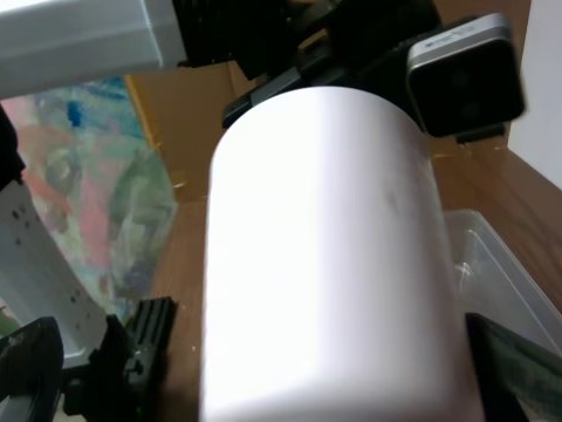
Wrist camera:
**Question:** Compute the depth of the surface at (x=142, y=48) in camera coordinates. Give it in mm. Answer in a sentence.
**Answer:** The camera's distance to the surface at (x=142, y=48) comes out to 217 millimeters.

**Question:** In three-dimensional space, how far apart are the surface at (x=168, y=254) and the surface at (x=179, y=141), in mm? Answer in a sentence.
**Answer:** The real-world distance between the surface at (x=168, y=254) and the surface at (x=179, y=141) is approximately 271 millimeters.

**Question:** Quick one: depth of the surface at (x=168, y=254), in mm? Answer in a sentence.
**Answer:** The depth of the surface at (x=168, y=254) is 793 millimeters.

